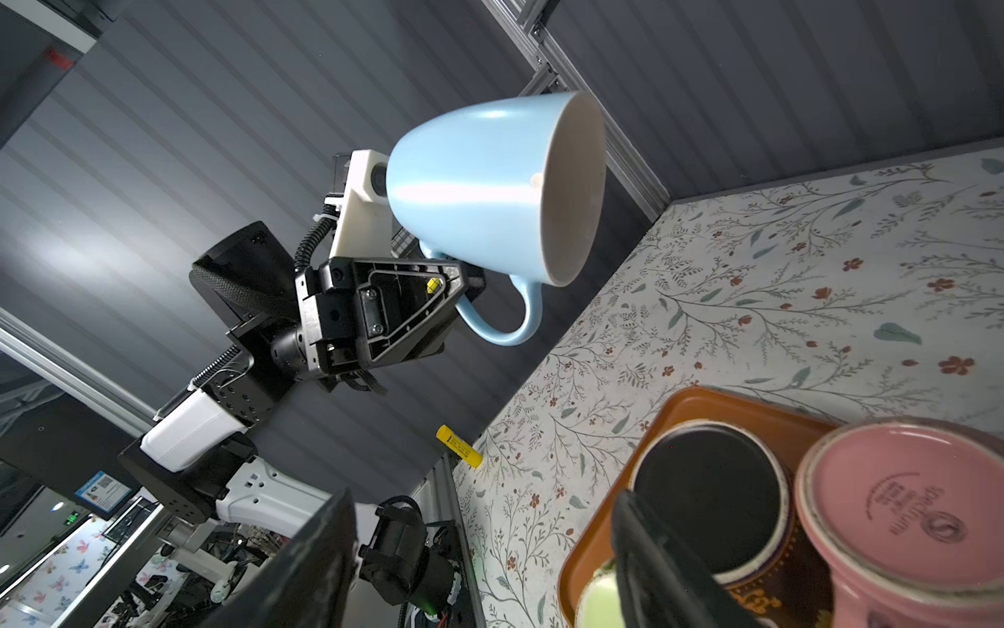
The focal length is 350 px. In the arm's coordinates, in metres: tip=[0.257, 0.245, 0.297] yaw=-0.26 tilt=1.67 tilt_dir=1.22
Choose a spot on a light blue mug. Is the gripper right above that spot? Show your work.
Light blue mug: at (497, 175)
Where the gripper would land: below the picture
Offset right in the picture: about 0.059 m
Offset up in the picture: about 0.084 m
Picture right, in the arm's axes = (cos(yaw), sin(yaw)) = (cos(-0.26), sin(-0.26)) = (0.966, -0.257)
Picture up, in the arm's axes = (-sin(yaw), cos(yaw)) = (0.257, 0.966)
Move = offset right * picture right + offset up * picture up = 0.059 * (0.966, -0.257) + 0.084 * (0.257, 0.966) = (0.079, 0.066) m
New position = tip + move = (0.257, 0.245) + (0.079, 0.066) = (0.336, 0.311) m
Distance to move = sqrt(0.079^2 + 0.066^2) = 0.103 m
Lined up (within 0.02 m)? 0.103 >= 0.02, so no
